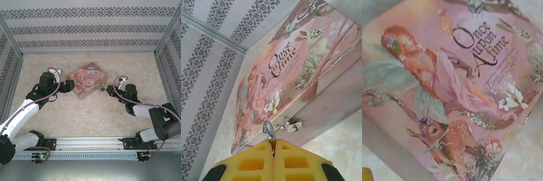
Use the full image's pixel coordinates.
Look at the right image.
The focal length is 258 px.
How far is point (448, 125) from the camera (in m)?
0.232
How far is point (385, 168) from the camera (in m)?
0.272
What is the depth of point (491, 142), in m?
0.245
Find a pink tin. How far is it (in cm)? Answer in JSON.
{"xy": [436, 74], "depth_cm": 24.8}
